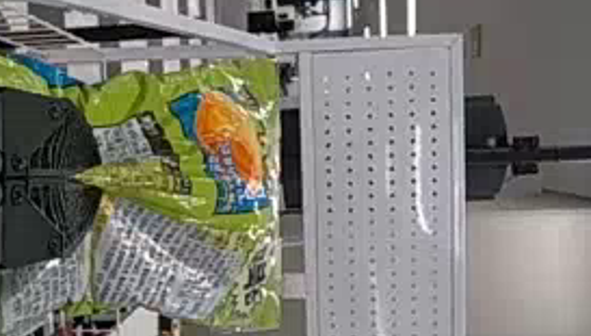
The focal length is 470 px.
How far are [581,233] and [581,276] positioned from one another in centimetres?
19.7

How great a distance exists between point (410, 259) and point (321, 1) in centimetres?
840.2

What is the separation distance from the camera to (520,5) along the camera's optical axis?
3.21 meters

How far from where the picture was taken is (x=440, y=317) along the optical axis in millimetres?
595

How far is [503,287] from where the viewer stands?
222.3 cm

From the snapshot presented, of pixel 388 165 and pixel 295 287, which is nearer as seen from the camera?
pixel 388 165

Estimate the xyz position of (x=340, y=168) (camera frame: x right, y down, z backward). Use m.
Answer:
(0.055, 0.000, -0.594)

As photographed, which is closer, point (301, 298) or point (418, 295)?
point (418, 295)

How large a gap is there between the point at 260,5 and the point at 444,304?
29.105 feet

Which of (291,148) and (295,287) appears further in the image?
(295,287)

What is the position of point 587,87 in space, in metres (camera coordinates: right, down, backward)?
(1.474, -0.405, -2.494)

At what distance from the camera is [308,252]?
589 millimetres

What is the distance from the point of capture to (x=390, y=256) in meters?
0.59

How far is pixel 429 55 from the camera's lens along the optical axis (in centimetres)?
58.4

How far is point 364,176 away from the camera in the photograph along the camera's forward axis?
23.42 inches

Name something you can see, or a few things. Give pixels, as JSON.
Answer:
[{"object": "green bag", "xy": [167, 265]}]

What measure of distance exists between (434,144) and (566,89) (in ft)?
8.16

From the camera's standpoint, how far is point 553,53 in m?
2.81
